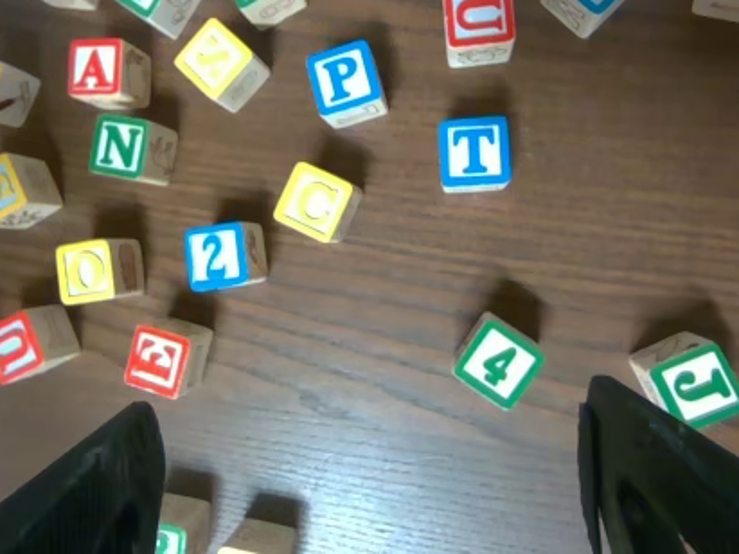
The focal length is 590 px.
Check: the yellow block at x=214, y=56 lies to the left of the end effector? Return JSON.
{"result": true}
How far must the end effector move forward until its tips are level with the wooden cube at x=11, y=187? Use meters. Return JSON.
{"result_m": 0.21}
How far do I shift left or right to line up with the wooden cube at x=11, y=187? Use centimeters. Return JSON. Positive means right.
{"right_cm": -18}
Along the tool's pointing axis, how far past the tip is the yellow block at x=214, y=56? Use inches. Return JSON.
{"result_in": 9}
